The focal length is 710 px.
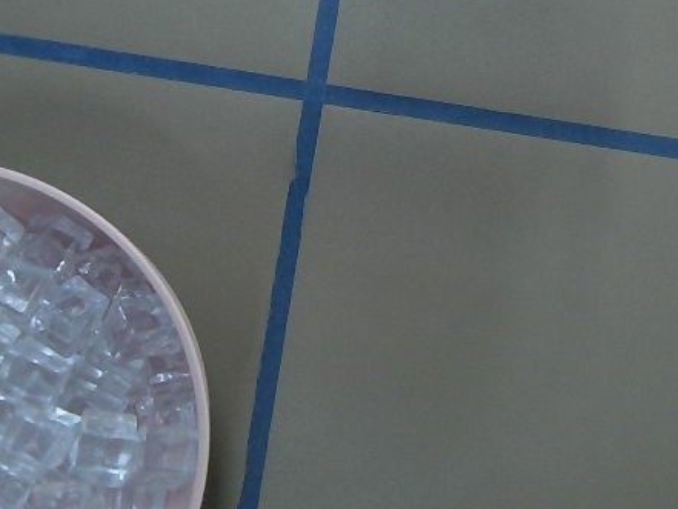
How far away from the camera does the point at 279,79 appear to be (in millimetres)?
355

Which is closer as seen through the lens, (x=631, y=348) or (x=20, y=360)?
(x=20, y=360)

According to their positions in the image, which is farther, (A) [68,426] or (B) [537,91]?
(B) [537,91]

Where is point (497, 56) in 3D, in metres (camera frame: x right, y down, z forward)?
(0.080, -0.100, 0.352)

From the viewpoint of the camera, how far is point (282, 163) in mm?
355

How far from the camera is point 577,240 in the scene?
352 millimetres

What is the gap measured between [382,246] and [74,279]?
14.2 cm

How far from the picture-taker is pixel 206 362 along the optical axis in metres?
0.357

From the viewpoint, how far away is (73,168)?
358mm

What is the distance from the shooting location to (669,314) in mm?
352

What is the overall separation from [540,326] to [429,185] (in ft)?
0.295

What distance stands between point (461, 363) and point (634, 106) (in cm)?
15.6

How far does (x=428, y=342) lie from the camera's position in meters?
0.355

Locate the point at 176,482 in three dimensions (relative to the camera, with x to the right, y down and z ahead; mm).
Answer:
(-66, 93, 298)

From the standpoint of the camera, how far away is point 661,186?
35.1 cm

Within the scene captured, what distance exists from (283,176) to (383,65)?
0.075 metres

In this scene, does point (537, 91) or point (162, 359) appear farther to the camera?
point (537, 91)

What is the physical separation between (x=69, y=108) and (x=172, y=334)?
0.136 metres

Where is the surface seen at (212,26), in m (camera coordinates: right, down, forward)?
(-0.063, -0.114, 0.355)

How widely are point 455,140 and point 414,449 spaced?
155 millimetres

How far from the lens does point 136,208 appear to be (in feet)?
1.171
